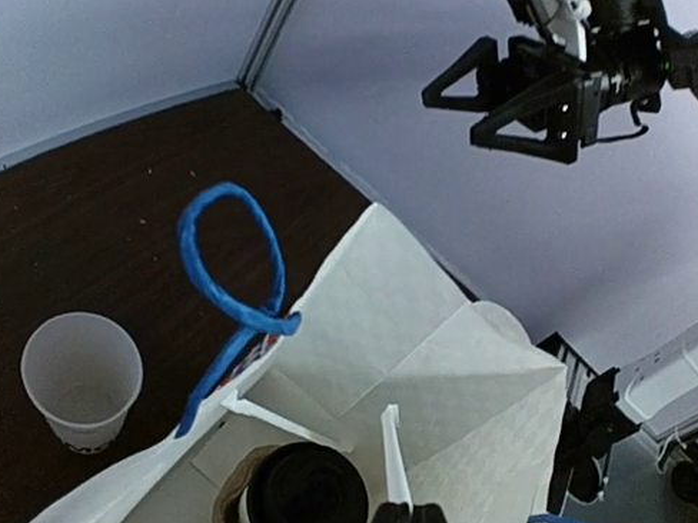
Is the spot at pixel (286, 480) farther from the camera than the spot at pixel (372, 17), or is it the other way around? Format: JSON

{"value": "spot at pixel (372, 17)"}

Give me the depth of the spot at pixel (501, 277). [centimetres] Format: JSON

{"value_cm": 77.0}

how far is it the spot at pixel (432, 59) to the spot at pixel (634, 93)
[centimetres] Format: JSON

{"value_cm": 38.5}

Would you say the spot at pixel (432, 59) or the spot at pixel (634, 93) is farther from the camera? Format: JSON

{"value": "spot at pixel (432, 59)"}

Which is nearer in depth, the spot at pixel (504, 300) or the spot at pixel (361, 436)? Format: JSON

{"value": "spot at pixel (361, 436)"}

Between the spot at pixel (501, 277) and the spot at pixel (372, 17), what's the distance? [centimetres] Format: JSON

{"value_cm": 46.9}

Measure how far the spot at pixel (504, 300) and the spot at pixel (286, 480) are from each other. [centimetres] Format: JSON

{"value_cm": 58.3}

